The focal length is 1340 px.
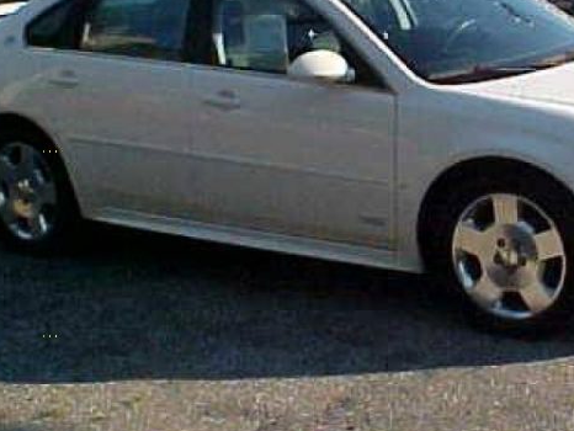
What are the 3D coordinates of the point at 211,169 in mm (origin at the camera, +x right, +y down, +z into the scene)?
(-335, -206, 6004)

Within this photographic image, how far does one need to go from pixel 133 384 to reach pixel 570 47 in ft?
8.25

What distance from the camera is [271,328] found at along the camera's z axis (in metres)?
5.51

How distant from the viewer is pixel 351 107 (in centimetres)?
551

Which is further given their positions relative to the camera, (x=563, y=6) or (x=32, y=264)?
(x=563, y=6)

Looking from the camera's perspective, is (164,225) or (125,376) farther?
(164,225)

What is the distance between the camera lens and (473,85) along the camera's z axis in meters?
5.36

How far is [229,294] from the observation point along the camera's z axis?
602cm

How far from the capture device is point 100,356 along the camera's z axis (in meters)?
5.28

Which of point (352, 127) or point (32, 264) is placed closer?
point (352, 127)

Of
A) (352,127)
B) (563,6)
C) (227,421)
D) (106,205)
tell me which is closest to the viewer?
(227,421)

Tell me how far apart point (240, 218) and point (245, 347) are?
2.79 ft

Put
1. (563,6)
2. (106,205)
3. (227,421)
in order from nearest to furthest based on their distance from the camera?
(227,421), (106,205), (563,6)

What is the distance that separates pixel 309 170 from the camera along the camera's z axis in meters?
5.65

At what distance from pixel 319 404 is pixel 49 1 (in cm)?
304

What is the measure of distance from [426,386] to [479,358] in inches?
13.0

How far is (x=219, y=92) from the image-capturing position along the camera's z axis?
5.94m

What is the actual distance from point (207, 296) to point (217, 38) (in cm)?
116

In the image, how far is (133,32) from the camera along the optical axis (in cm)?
641

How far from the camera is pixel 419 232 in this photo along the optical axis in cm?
539

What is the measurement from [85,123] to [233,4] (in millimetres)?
963

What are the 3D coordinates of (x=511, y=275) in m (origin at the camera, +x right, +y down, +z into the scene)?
(0.86, 0.23, 5.13)

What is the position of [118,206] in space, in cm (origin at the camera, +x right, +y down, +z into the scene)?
(-80, -5, 645)
